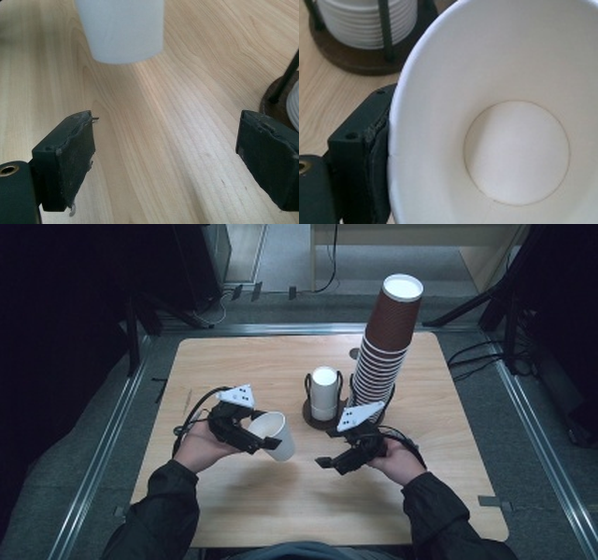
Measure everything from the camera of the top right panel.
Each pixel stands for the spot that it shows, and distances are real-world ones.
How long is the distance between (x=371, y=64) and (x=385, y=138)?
7.16 inches

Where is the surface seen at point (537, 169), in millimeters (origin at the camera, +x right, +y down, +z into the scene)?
(36, 23, 120)

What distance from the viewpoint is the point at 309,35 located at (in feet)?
0.882

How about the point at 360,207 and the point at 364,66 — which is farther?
the point at 364,66

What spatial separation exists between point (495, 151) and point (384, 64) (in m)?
0.151

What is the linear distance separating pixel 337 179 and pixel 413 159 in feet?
0.066

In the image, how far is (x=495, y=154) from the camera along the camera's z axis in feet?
0.415

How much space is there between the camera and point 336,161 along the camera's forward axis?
6.9 cm

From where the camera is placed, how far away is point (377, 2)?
0.191m

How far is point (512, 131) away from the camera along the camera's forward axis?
12.6 centimetres

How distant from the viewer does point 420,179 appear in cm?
8.5

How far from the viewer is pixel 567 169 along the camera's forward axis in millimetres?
112

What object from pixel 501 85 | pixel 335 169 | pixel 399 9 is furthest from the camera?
pixel 399 9

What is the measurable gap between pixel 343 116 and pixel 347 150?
18.0 cm

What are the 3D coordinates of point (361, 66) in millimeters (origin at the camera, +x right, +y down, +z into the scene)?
(-67, -36, 247)

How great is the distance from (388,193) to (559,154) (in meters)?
0.069

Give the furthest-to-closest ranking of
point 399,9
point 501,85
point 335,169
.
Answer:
point 399,9
point 501,85
point 335,169

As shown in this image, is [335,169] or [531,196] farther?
[531,196]

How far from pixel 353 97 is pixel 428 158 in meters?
0.171

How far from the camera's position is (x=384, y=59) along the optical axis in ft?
0.819

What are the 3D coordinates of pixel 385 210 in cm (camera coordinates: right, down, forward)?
(-1.5, 2.4, 7.8)

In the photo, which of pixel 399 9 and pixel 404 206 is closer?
pixel 404 206

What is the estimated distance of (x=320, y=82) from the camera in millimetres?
250
